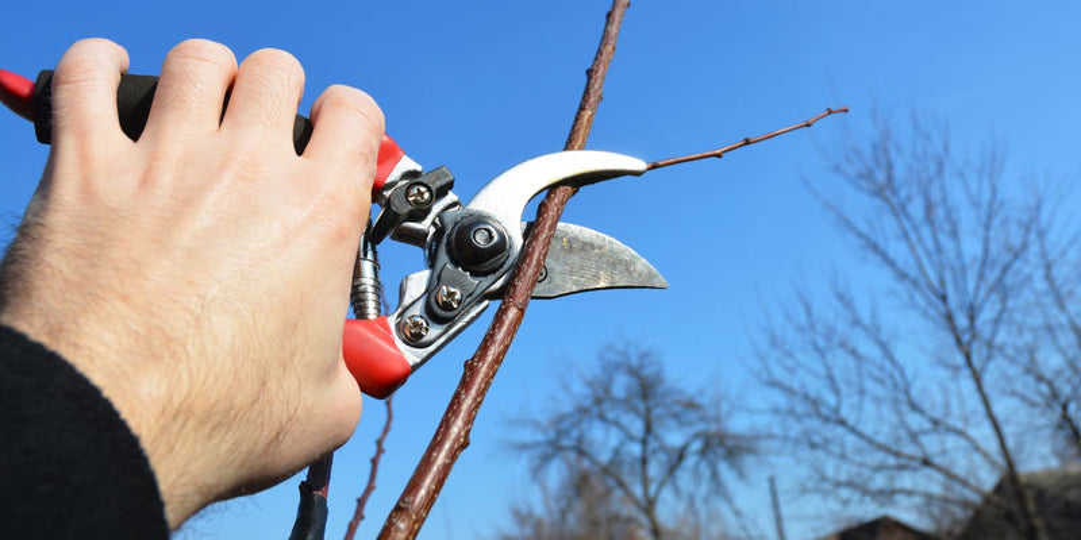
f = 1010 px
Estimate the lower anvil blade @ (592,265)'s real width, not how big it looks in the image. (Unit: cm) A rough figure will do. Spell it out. two centimetres
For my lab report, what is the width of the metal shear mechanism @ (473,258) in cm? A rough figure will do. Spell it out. five centimetres
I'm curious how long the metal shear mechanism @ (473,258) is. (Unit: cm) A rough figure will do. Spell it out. eleven centimetres
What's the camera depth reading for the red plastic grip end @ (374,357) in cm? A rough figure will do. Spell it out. twenty-nine centimetres
